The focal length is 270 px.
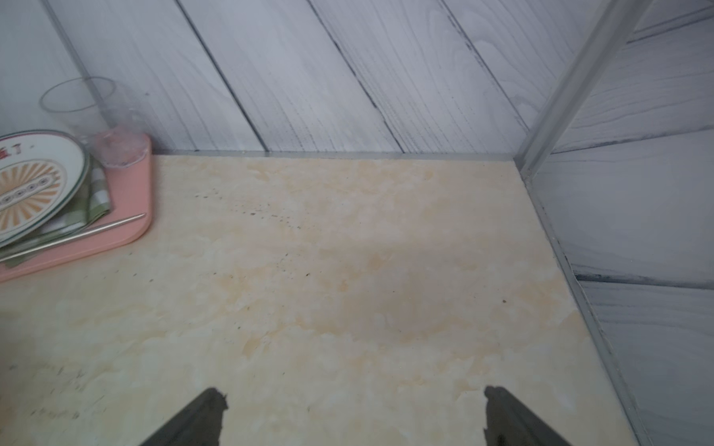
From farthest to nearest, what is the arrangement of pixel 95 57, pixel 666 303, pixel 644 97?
1. pixel 95 57
2. pixel 644 97
3. pixel 666 303

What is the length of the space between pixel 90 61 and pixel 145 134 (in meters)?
0.096

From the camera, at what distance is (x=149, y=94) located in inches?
15.53

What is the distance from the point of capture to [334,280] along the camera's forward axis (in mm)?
310

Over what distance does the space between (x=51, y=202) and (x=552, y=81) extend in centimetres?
66.2

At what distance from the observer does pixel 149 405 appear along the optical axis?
0.768 feet

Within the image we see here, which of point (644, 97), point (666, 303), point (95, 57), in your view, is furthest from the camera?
point (95, 57)

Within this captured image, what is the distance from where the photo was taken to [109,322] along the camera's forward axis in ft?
0.904

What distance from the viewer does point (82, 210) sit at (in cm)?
33.6

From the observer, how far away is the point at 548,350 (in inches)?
10.63

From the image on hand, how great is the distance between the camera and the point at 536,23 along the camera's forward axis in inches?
13.14

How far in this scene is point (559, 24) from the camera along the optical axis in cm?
33.4

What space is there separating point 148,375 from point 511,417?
31.1cm

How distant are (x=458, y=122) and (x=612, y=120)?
0.179m

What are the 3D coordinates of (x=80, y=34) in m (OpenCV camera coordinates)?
(-0.346, -0.219, 0.345)

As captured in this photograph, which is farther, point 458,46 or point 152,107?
point 152,107

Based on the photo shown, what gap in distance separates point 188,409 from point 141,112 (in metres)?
0.483

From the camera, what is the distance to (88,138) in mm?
370

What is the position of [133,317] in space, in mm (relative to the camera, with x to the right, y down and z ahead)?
(-238, 94, 279)

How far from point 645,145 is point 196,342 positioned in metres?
0.513

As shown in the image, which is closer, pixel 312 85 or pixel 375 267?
pixel 375 267

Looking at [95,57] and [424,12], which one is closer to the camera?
[424,12]

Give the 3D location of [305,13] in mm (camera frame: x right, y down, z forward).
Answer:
(-61, -233, 333)
